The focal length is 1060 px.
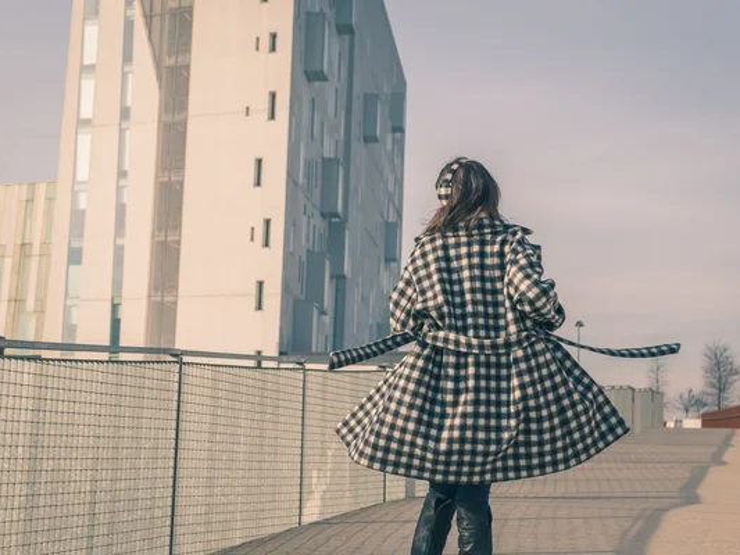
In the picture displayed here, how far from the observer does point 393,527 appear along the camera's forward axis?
29.2ft

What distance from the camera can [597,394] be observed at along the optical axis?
4.53m

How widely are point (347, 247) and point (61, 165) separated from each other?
13073 millimetres

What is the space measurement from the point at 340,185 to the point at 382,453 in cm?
4273

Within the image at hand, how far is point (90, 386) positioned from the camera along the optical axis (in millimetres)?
6108

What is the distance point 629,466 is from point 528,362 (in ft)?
41.1

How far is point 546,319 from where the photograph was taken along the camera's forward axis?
436cm

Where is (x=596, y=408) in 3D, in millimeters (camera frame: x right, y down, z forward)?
(958, 555, 4506)

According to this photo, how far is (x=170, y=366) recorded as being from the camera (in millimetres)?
7176

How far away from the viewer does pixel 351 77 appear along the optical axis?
5328 cm

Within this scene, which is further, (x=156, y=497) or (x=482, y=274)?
(x=156, y=497)

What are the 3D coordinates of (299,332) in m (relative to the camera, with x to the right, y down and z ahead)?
(-2.74, 2.12, 41.08)

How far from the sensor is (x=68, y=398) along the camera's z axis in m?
5.84

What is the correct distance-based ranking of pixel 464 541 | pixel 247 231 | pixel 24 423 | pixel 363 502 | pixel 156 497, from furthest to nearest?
1. pixel 247 231
2. pixel 363 502
3. pixel 156 497
4. pixel 24 423
5. pixel 464 541

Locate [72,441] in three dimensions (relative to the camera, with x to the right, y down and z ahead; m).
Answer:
(-1.64, 0.91, 5.87)

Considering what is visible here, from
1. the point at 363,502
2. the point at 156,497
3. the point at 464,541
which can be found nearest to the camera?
the point at 464,541

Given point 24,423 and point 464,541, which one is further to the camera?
point 24,423

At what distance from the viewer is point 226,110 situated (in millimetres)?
42280

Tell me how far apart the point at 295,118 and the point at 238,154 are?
8.69 feet

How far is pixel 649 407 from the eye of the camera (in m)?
34.7

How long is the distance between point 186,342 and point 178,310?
4.24 feet

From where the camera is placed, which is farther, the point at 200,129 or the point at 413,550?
the point at 200,129

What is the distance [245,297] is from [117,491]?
33.9m
